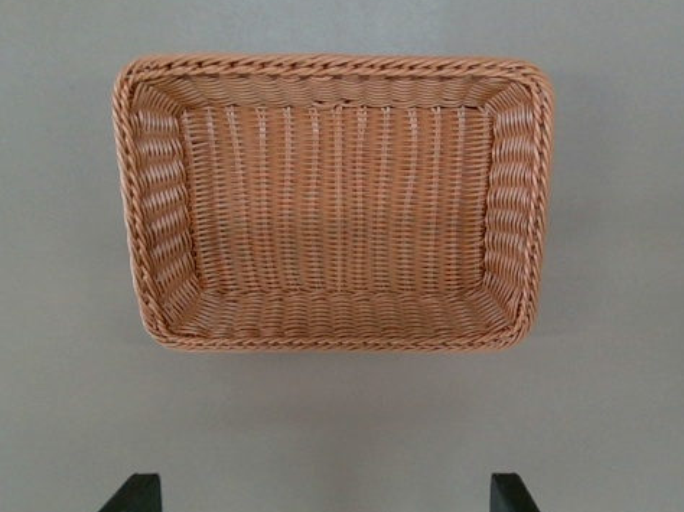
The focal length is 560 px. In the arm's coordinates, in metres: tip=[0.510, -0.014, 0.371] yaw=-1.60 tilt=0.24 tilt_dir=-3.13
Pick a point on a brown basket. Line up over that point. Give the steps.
Brown basket: pixel (331, 204)
Going straight down, the gripper lands at: (346, 211)
Offset right in the image ≈ -0.013 m
Offset up in the image ≈ 0.008 m
Image right, in the arm's axes = (cos(yaw), sin(yaw)) = (cos(-1.60), sin(-1.60)) = (-0.029, -1.000)
Image up, in the arm's axes = (-sin(yaw), cos(yaw)) = (1.000, -0.029)
Move = offset right * image right + offset up * image up = -0.013 * (-0.029, -1.000) + 0.008 * (1.000, -0.029) = (0.008, 0.013) m
Target = tip + move = (0.510, -0.014) + (0.008, 0.013) = (0.518, -0.001) m
Distance to move = sqrt(0.008^2 + 0.013^2) = 0.015 m
Lined up before the move (within 0.02 m)? 0.015 < 0.02, so yes
